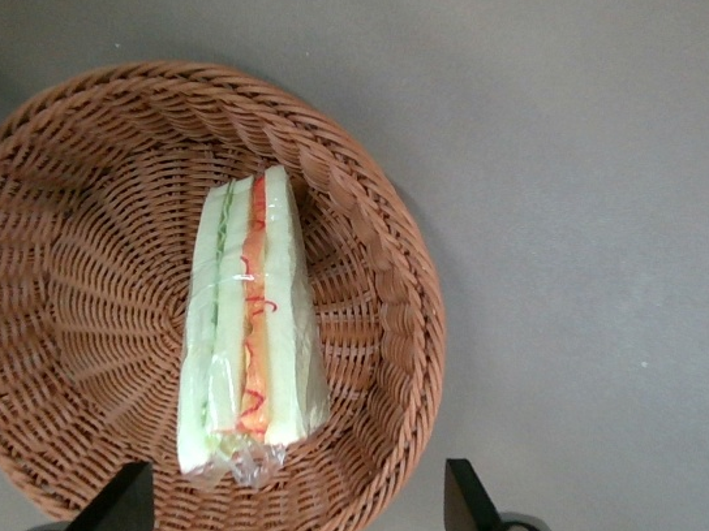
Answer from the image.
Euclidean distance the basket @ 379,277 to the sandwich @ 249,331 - 9.6 cm.
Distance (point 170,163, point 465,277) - 18.8 cm.
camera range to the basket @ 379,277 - 29.1 cm.
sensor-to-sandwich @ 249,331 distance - 21.8 cm.
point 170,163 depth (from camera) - 30.1 cm.
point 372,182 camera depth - 24.5 cm.
